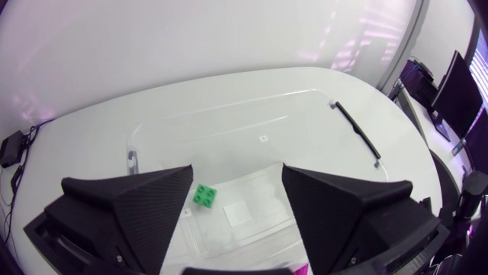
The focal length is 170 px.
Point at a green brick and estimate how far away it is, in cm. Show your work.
Pixel: (203, 195)
Opposite edges: (194, 192), (213, 199)
Apparent size = sqrt((213 - 194)**2 + (199 - 192)**2) = 20 px
Real size ~ 3.4 cm
Distance from the camera = focal length * real size / apparent size = 170 * 3.4 / 20 = 28.9 cm
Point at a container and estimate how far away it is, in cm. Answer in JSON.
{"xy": [228, 114], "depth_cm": 21.0}
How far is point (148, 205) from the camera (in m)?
0.064
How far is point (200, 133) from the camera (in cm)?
21.2
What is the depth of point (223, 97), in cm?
47.5
